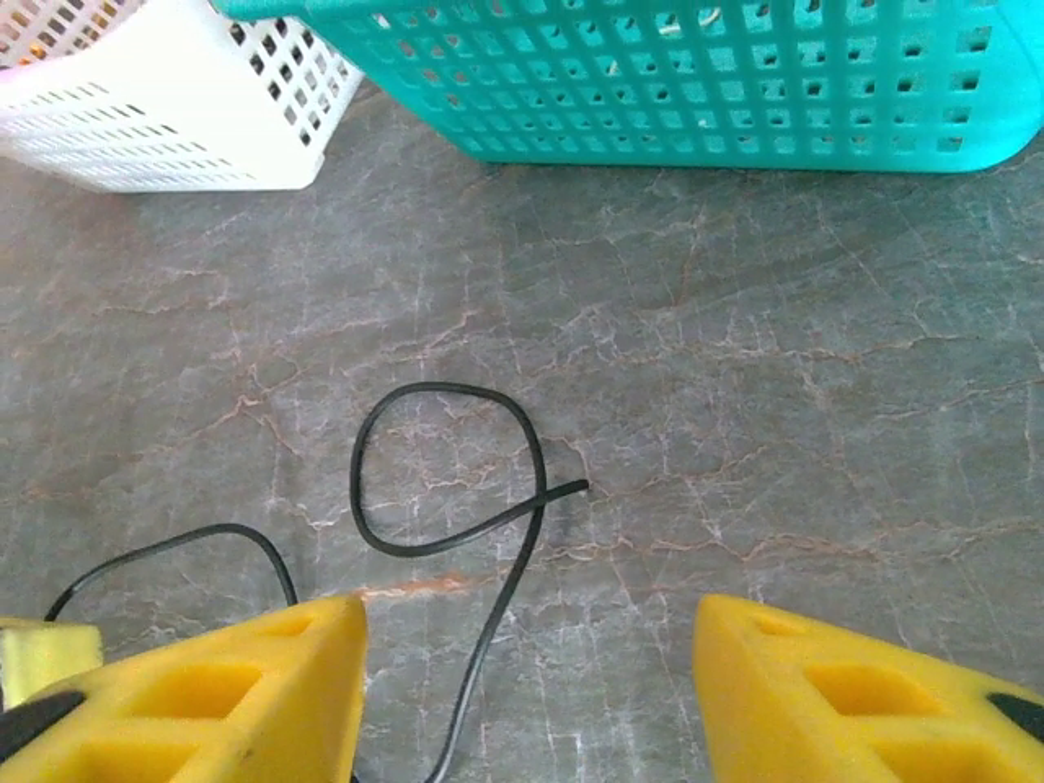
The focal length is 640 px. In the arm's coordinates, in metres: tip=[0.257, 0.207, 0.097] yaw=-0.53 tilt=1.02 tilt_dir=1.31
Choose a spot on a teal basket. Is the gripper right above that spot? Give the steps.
Teal basket: at (857, 85)
Going straight down, the gripper lands at: (664, 671)
Offset right in the image ≈ 0.075 m
Offset up in the image ≈ 0.131 m
Image right, in the arm's axes = (cos(yaw), sin(yaw)) = (cos(-0.53), sin(-0.53)) = (0.863, -0.506)
Image up, in the arm's axes = (-sin(yaw), cos(yaw)) = (0.506, 0.863)
Move = offset right × image right + offset up × image up = 0.075 × (0.863, -0.506) + 0.131 × (0.506, 0.863) = (0.131, 0.075) m
Goal = tip + move = (0.257, 0.207) + (0.131, 0.075) = (0.388, 0.282) m
Distance to move = √(0.131² + 0.075²) = 0.151 m
Lined up (within 0.02 m)? 0.151 ≥ 0.02, so no
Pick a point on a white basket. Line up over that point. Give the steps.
White basket: at (136, 97)
Going straight down, the gripper lands at: (664, 671)
Offset right in the image ≈ -0.154 m
Offset up in the image ≈ 0.194 m
Image right, in the arm's axes = (cos(yaw), sin(yaw)) = (cos(-0.53), sin(-0.53)) = (0.863, -0.506)
Image up, in the arm's axes = (-sin(yaw), cos(yaw)) = (0.506, 0.863)
Move = offset right × image right + offset up × image up = -0.154 × (0.863, -0.506) + 0.194 × (0.506, 0.863) = (-0.035, 0.245) m
Goal = tip + move = (0.257, 0.207) + (-0.035, 0.245) = (0.222, 0.452) m
Distance to move = √((-0.035)² + 0.245²) = 0.247 m
Lined up before moving (within 0.02 m)? 0.247 ≥ 0.02, so no
